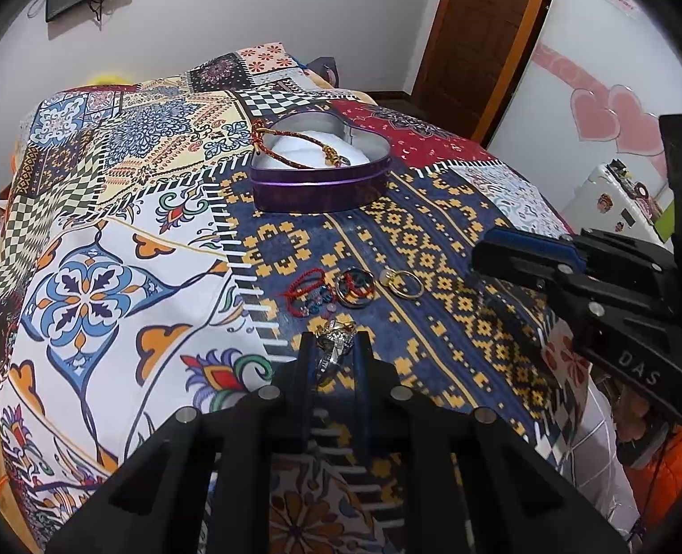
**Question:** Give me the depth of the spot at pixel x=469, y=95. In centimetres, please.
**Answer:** 138.5 cm

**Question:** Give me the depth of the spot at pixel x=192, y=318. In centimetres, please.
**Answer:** 12.7 cm

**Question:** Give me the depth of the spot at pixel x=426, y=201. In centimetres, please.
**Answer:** 18.9 cm

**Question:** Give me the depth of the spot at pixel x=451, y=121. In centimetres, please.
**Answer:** 161.9 cm

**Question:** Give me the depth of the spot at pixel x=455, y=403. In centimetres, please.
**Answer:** 11.2 cm

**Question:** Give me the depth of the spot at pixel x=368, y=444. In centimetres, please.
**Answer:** 6.7 cm

